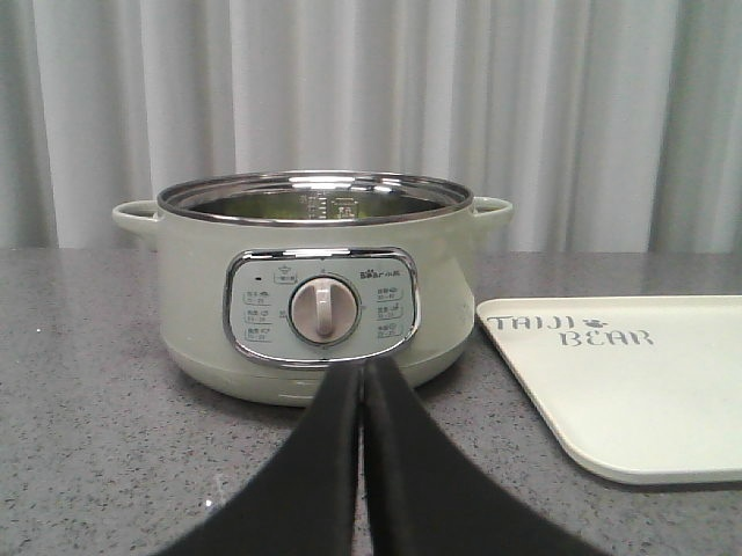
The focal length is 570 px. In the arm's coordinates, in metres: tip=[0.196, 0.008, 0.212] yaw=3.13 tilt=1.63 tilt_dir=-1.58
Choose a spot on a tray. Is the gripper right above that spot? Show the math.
Tray: at (632, 379)
Spot straight below the gripper: below the picture
Gap right in the picture ~ 0.206 m
Gap up in the picture ~ 0.266 m
Picture right, in the arm's axes = (cos(yaw), sin(yaw)) = (cos(3.13), sin(3.13)) = (-1.000, 0.012)
Picture up, in the arm's axes = (-sin(yaw), cos(yaw)) = (-0.012, -1.000)
Move = gap right * picture right + gap up * picture up = 0.206 * (-1.000, 0.012) + 0.266 * (-0.012, -1.000) = (-0.209, -0.264) m
New position = tip + move = (0.196, 0.008) + (-0.209, -0.264) = (-0.013, -0.256) m
Length of the move = sqrt((-0.209)**2 + (-0.264)**2) = 0.337 m
Lined up (within 0.02 m)? 0.337 >= 0.02, so no
